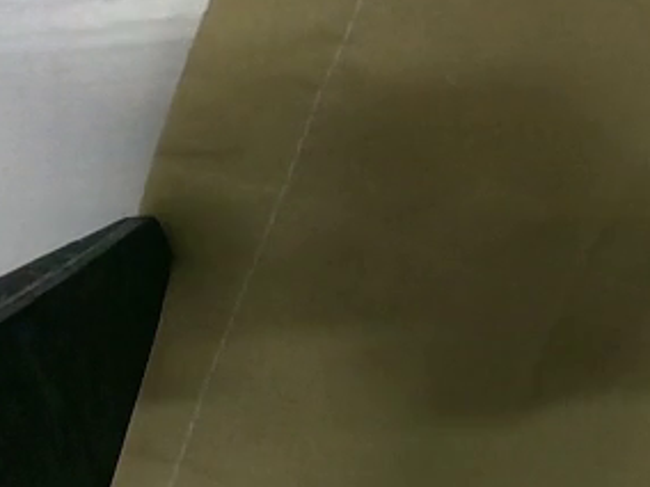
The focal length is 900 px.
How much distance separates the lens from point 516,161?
0.472 ft

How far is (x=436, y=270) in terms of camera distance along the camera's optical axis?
0.498 ft

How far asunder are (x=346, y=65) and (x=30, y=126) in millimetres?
53

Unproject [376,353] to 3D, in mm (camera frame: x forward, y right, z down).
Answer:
(158, 9, 19)

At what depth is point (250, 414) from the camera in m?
0.164

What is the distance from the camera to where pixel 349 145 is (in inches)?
5.76

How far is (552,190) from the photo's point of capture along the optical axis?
0.145 metres

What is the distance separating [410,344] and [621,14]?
6.6 cm

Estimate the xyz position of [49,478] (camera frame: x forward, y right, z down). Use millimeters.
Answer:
(119, -33, 28)

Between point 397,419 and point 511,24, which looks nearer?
point 511,24

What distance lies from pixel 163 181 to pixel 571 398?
7.9cm

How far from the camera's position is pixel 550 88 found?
0.140 meters

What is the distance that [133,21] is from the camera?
5.75 inches

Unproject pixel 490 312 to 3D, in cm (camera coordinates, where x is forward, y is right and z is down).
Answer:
(15.3, 2.8, 1.2)

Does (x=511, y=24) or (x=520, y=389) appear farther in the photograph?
(x=520, y=389)

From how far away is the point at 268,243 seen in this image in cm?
15.4

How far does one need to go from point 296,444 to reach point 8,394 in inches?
2.65

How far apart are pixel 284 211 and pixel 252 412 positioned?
37 millimetres

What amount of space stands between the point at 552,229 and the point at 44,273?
0.255 feet

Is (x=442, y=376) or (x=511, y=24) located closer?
(x=511, y=24)

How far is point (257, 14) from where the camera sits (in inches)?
5.60
